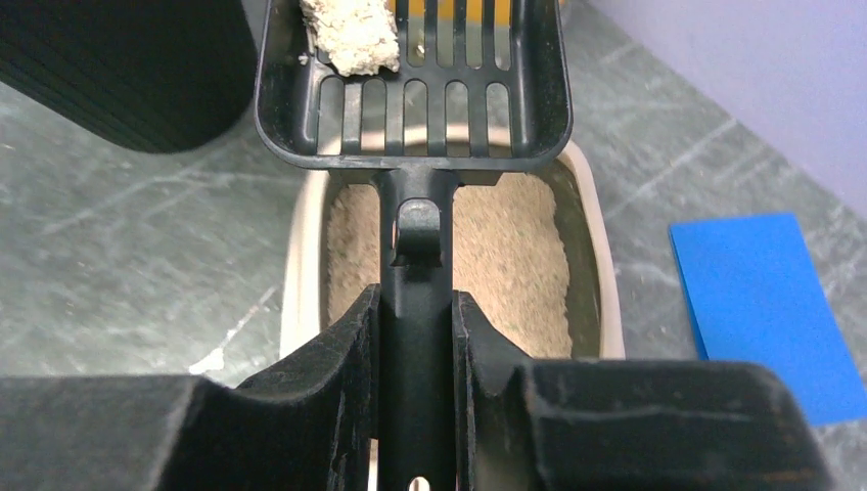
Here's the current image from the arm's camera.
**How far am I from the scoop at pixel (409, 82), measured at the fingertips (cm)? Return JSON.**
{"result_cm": 8.2}

